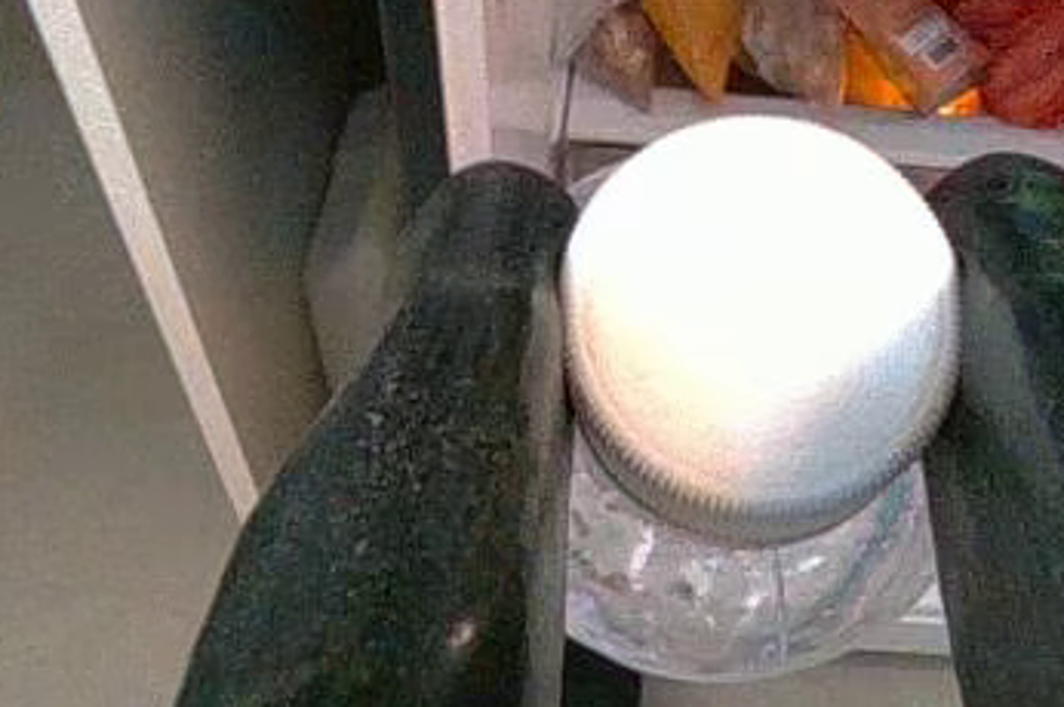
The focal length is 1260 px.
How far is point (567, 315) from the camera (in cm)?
8.6
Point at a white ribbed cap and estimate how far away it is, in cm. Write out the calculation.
Position in the image: (754, 278)
Edges: (759, 118), (759, 542)
Size in pixels = 542 - 118 = 424 px
Actual size ≈ 3.0 cm
Distance = focal length × actual size / size in pixels = 1260 × 3.0 / 424 = 8.9 cm
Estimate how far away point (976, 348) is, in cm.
8.2
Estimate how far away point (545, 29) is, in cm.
55.8
